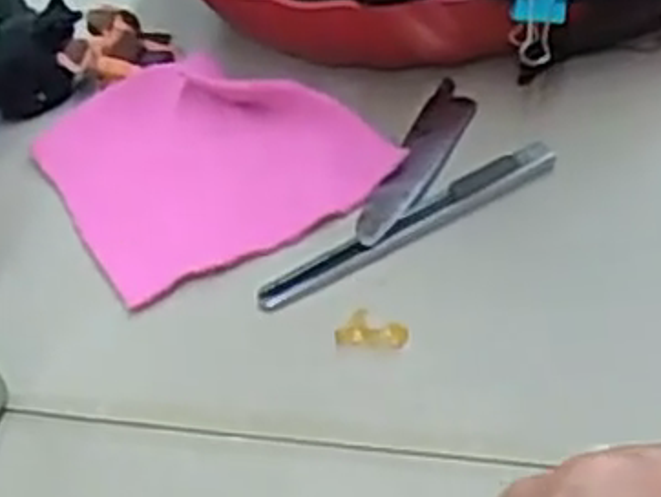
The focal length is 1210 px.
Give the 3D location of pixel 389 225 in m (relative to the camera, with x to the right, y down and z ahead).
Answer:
(0.022, -0.008, 0.445)

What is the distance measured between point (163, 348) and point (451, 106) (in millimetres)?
161

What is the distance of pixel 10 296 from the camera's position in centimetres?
45.6

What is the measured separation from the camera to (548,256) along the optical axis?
43.7 centimetres

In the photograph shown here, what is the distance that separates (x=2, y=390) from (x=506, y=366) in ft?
0.560

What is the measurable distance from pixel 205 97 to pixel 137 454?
0.172 metres

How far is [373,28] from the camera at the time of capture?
1.595ft

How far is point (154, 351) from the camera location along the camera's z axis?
0.419 meters

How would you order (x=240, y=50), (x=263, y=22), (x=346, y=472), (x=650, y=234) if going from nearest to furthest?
1. (x=346, y=472)
2. (x=650, y=234)
3. (x=263, y=22)
4. (x=240, y=50)

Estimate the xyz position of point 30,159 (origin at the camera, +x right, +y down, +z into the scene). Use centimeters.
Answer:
(-12.8, -3.8, 51.0)

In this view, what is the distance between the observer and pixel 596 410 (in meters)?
0.385

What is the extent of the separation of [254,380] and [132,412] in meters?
0.042

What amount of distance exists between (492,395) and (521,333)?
31 mm

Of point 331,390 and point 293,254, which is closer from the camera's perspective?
point 331,390

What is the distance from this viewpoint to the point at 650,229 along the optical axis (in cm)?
44.0

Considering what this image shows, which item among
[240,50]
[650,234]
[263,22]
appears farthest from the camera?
[240,50]

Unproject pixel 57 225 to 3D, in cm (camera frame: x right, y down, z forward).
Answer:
(-10.9, -0.9, 47.6)

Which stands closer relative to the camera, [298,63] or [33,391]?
[33,391]

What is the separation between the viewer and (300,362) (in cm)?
40.8

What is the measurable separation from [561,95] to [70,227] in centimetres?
20.2

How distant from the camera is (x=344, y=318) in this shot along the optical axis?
0.417 metres

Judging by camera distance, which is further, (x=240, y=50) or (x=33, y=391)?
(x=240, y=50)

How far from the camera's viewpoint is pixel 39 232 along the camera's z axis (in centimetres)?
48.0
